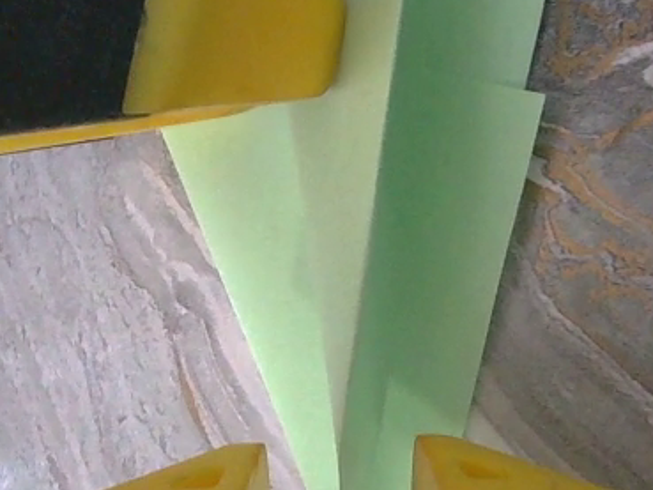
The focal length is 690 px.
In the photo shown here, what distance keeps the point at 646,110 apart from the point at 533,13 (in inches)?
0.86

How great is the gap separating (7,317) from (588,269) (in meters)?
0.157

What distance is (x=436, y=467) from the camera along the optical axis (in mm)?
81

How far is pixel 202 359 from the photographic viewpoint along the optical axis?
14.6cm

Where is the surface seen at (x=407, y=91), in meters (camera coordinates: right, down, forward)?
(0.013, -0.025, 0.111)

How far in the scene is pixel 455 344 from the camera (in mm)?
110

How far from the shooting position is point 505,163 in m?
0.103

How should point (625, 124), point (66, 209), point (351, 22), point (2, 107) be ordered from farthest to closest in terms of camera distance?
point (66, 209) > point (351, 22) > point (625, 124) > point (2, 107)

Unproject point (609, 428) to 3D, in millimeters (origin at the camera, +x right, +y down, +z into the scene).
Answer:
(40, 26, 98)

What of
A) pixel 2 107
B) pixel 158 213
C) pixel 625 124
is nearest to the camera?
pixel 2 107

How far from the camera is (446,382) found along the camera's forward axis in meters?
0.111

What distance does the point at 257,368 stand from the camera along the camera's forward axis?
0.449ft

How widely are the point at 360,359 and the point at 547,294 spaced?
0.115 feet

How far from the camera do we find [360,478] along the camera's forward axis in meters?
0.121

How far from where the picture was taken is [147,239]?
0.155 m

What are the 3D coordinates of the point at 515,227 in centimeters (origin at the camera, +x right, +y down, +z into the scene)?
(2.9, -0.3, 10.4)

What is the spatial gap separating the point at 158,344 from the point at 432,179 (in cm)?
7.7

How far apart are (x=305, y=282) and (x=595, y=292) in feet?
0.170

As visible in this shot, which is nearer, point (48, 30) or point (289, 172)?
point (48, 30)

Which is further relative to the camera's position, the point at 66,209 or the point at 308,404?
the point at 66,209

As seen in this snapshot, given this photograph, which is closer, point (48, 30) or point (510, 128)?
point (48, 30)

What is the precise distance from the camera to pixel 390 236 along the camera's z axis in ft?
0.379
